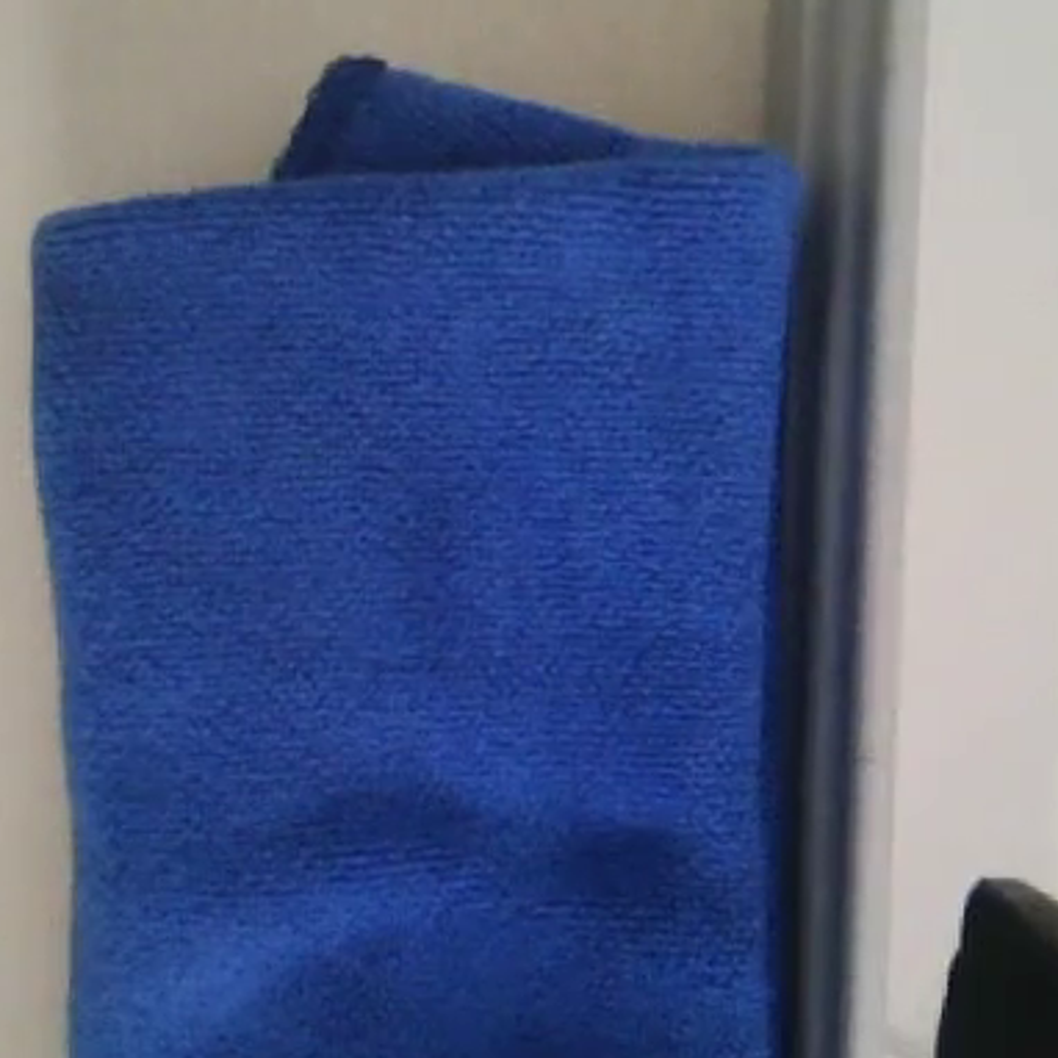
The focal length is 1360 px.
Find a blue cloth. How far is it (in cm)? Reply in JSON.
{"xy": [405, 422], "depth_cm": 14.5}
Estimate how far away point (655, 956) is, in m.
0.155
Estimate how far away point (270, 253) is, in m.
0.143
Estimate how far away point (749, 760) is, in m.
0.156
